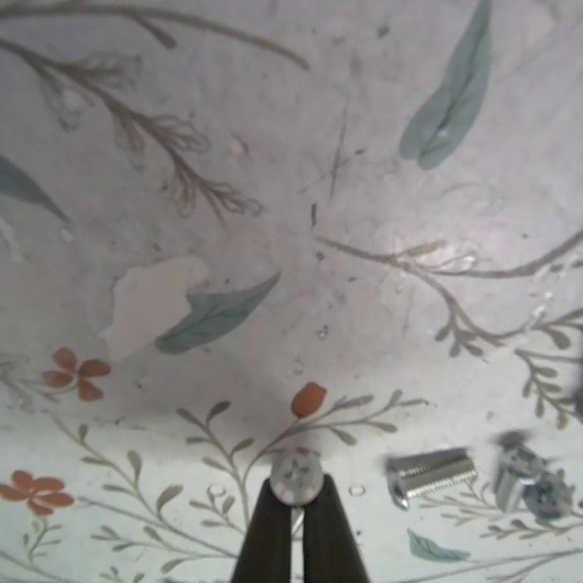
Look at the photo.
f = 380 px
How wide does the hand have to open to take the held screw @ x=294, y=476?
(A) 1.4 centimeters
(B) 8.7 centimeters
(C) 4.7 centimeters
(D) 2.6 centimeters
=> A
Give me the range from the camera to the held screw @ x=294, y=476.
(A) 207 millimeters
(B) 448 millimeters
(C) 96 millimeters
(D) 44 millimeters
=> C
